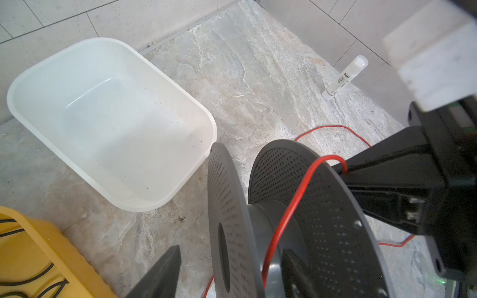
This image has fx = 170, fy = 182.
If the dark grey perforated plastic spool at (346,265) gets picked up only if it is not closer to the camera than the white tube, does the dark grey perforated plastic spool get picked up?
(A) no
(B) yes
(A)
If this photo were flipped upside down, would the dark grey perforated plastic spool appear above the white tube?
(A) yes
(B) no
(A)
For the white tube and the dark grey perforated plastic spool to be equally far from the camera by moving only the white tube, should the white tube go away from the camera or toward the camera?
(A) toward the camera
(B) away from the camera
(A)
